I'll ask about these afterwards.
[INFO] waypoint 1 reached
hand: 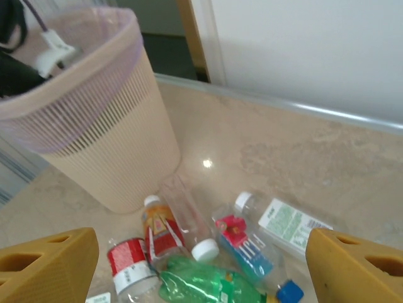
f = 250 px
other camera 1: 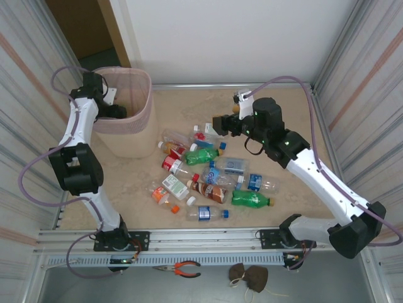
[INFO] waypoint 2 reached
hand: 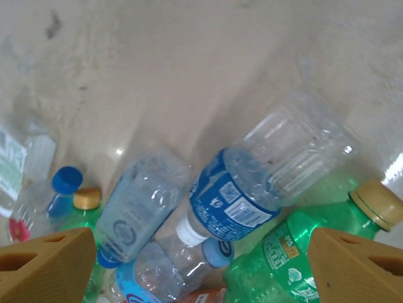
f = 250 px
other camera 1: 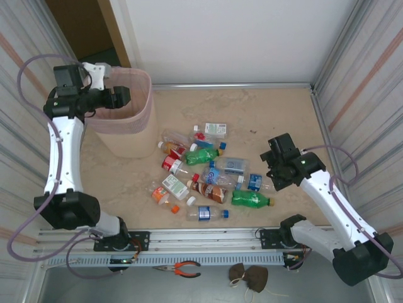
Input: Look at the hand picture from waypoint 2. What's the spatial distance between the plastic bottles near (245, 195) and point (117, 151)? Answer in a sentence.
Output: The distance is about 17.8 centimeters.
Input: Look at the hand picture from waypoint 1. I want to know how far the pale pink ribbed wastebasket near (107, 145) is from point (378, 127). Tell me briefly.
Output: 51.0 centimeters
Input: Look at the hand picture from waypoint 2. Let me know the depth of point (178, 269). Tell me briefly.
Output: Looks like 24.8 centimeters.
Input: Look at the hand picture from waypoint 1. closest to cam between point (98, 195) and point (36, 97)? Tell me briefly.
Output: Should be point (36, 97).
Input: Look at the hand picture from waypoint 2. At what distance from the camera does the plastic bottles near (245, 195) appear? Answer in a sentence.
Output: It's 16.7 centimeters away.
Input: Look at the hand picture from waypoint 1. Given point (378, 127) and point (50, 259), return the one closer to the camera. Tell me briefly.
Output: point (50, 259)
